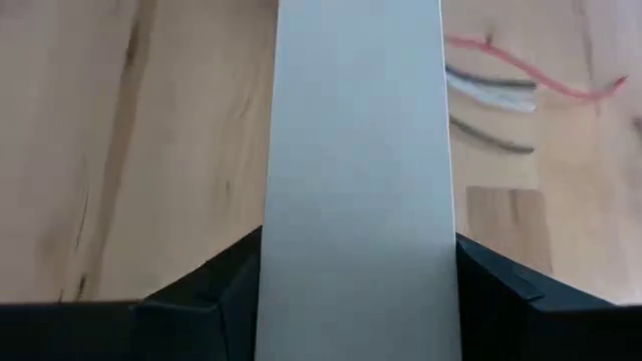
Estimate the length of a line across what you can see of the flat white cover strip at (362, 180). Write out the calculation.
True size: about 4.9 cm
Edges: (267, 180), (451, 180)
Size in the image = 451 - 267 = 184 px
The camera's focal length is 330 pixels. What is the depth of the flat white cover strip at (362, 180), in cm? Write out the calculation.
Distance from the camera = focal length * true size / size in the image = 330 * 4.9 / 184 = 8.8 cm
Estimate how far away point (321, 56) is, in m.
0.094
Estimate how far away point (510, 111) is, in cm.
18.3
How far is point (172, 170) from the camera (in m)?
0.152
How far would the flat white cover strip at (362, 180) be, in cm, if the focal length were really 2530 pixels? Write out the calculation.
Distance from the camera = focal length * true size / size in the image = 2530 * 4.9 / 184 = 67.4 cm
